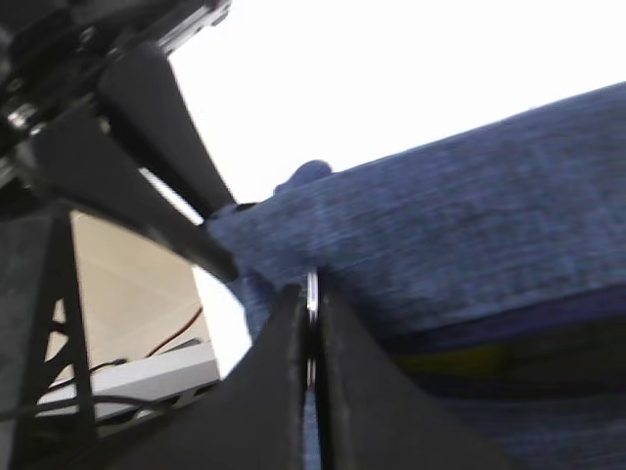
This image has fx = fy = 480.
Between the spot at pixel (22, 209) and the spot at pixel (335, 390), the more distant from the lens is the spot at pixel (22, 209).
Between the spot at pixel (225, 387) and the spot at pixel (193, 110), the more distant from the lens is the spot at pixel (193, 110).
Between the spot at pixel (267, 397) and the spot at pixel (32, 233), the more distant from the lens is the spot at pixel (32, 233).
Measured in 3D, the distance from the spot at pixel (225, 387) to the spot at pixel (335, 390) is 0.7 in.
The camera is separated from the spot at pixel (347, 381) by 3.0 in.
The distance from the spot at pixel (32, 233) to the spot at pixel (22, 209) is 1.0 in.
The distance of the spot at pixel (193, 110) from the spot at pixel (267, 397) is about 17.2 in.
